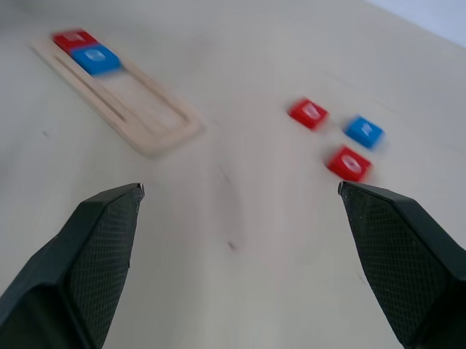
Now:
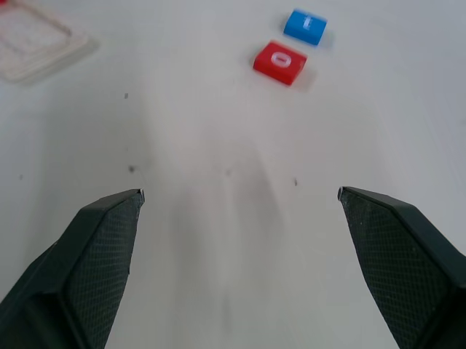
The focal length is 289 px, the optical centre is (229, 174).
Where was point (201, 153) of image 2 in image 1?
[283, 233]
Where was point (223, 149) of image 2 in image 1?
[299, 232]
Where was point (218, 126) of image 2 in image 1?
[296, 212]
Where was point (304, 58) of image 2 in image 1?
[368, 163]
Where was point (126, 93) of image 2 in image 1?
[226, 173]
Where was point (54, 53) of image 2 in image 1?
[174, 132]
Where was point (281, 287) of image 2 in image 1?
out of view
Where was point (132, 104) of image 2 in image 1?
[231, 183]
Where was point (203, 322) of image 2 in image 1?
out of view
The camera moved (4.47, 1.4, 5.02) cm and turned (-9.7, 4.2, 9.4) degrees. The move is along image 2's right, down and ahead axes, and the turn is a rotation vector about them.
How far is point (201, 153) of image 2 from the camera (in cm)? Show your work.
Same point in image 1: (283, 233)
Lens distortion: small
With the camera's turn undone = (283, 233) rotated by (9.7, -4.2, -9.4) degrees = (265, 176)
Shift in x = 265 - 201 = 64 px
Pixels from centre = 265 - 229 = 36 px
Depth = (focal length * move right - pixels from centre * move ahead) / shift = (289 * 4.47 - 36 * 5.02) / 64 = (1291.83 - 180.72) / 64 = 1111.11 / 64 = 17.4 cm
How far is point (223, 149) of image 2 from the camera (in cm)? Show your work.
Same point in image 1: (299, 232)
Lens distortion: small
With the camera's turn undone = (299, 232) rotated by (9.7, -4.2, -9.4) degrees = (280, 172)
Shift in x = 280 - 223 = 57 px
Pixels from centre = 280 - 229 = 51 px
Depth = (focal length * move right - pixels from centre * move ahead) / shift = (289 * 4.47 - 51 * 5.02) / 57 = (1291.83 - 256.02) / 57 = 1035.81 / 57 = 18.2 cm
